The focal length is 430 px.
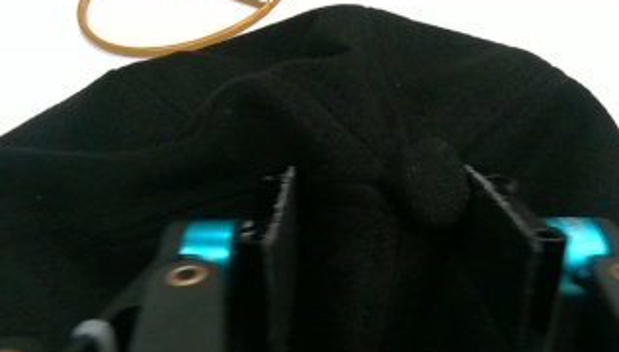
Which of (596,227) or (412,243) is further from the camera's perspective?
(412,243)

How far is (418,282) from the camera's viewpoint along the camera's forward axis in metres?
0.106

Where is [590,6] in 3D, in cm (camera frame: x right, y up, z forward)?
(16.0, 9.6, 23.1)

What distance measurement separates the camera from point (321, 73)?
0.455 feet

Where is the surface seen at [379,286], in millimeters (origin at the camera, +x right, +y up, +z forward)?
(16, -26, 97)

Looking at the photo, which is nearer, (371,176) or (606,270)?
(606,270)

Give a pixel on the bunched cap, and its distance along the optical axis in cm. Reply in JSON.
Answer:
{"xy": [362, 71], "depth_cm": 14.3}

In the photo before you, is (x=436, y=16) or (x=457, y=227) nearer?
(x=457, y=227)

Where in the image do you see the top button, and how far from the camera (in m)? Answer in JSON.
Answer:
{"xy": [430, 180], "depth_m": 0.101}

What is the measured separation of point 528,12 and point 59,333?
0.268 meters

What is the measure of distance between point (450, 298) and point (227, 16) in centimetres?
23.6

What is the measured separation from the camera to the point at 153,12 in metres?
0.297

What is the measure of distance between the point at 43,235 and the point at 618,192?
20.0 cm

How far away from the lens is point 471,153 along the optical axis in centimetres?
14.6

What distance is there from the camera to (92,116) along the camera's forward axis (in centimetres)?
18.2

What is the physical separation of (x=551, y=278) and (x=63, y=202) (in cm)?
16.2

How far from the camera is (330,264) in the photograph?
101mm

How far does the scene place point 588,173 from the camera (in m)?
0.137

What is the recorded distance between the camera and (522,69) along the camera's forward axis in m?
0.159
